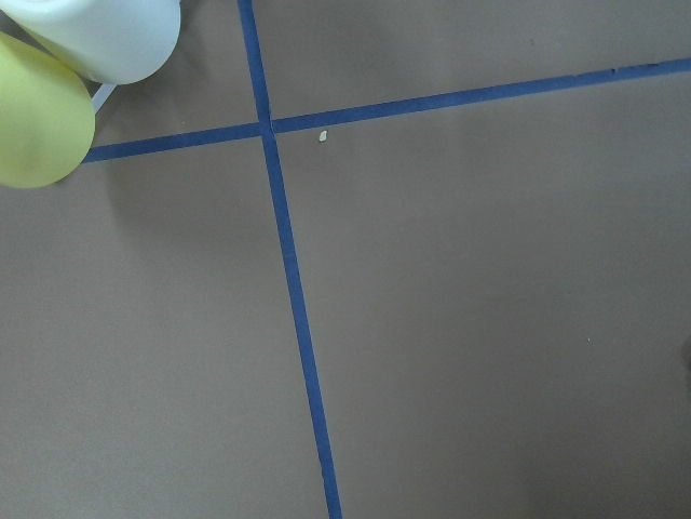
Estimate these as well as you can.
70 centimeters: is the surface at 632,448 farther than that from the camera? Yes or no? no
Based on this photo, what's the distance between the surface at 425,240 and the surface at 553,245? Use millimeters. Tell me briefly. Taking depth into account, the surface at 425,240 and the surface at 553,245 are 100 millimeters apart.
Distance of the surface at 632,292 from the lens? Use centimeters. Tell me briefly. The surface at 632,292 lies at roughly 39.4 centimeters from the camera.
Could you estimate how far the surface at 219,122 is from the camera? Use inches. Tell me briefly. Relative to the camera, the surface at 219,122 sits at a depth of 14.2 inches.
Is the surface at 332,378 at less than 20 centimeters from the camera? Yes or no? no
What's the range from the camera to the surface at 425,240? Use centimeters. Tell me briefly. The surface at 425,240 is at a depth of 37.8 centimeters.
